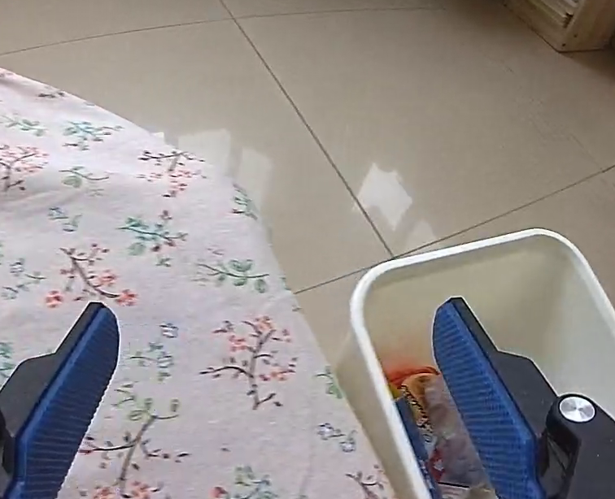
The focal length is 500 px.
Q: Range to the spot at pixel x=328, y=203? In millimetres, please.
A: 718 mm.
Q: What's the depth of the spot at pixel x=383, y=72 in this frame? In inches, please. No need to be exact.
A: 37 in.
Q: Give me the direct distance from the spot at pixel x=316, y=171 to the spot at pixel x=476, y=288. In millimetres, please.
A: 399 mm.
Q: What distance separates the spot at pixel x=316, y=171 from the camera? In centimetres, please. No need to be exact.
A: 75 cm.
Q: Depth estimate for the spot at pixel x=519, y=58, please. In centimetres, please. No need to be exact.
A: 112 cm.
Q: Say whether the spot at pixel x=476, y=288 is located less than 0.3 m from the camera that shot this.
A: Nope.
